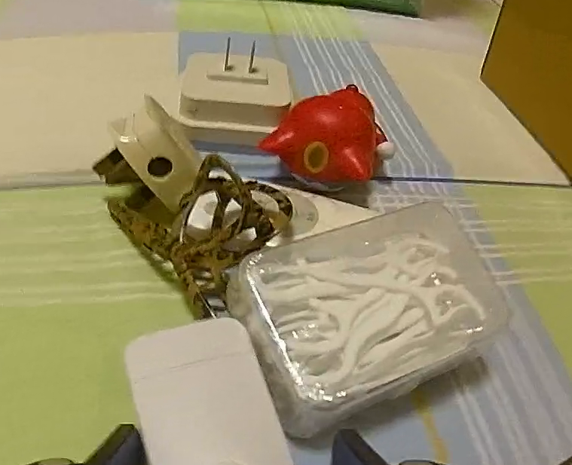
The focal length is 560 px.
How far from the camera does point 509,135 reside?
357 mm

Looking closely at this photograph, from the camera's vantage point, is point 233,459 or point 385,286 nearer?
point 233,459

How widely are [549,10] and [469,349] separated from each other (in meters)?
0.262

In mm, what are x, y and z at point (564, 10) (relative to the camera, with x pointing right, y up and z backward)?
(179, 146, -310)

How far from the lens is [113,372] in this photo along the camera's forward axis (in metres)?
0.179

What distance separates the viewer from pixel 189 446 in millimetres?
133

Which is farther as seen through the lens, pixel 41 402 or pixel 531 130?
pixel 531 130

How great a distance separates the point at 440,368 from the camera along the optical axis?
181 mm

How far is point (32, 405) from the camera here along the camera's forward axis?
0.164 m

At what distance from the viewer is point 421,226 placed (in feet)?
0.664

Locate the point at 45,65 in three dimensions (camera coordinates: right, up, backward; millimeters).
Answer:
(-152, 112, -330)

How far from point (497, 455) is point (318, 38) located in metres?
0.330

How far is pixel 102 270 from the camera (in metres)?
0.213

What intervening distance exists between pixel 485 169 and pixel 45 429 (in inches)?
10.61

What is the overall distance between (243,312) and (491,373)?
0.103 m

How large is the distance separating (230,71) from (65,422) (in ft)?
0.630

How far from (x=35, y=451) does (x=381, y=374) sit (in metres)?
0.111

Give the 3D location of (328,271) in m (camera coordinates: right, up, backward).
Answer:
(0.014, -0.013, -0.183)

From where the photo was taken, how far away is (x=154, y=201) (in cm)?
24.0

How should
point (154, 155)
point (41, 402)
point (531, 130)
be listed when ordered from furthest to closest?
point (531, 130)
point (154, 155)
point (41, 402)

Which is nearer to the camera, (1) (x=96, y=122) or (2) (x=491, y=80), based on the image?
(1) (x=96, y=122)

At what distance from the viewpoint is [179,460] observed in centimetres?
13.1

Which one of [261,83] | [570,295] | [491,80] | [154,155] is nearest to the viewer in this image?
[154,155]
